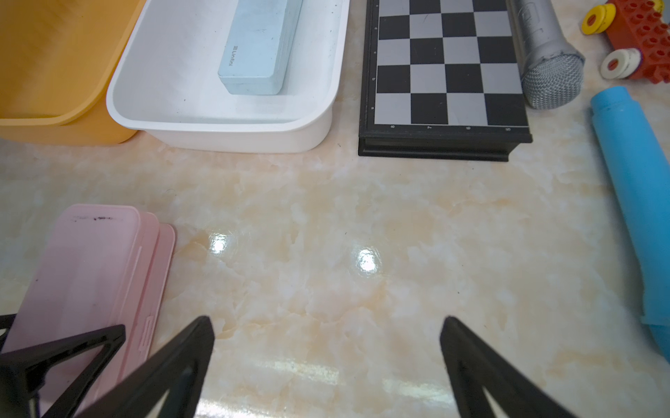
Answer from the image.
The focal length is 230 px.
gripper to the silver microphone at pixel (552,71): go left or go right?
right
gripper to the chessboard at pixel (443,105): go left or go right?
right
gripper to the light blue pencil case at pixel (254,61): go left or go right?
left
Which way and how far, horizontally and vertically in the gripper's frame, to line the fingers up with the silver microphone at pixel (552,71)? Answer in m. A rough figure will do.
0.22m to the right, 0.09m up
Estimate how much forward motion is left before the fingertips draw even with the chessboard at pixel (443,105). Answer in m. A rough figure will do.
roughly 0.19m
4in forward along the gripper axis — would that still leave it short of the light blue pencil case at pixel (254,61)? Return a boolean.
true
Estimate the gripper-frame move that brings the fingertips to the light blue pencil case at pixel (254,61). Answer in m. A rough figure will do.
0.08m to the left, 0.10m up, 0.23m forward
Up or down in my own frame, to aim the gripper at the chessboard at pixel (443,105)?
up
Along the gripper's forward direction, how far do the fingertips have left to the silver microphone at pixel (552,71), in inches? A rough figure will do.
roughly 8in
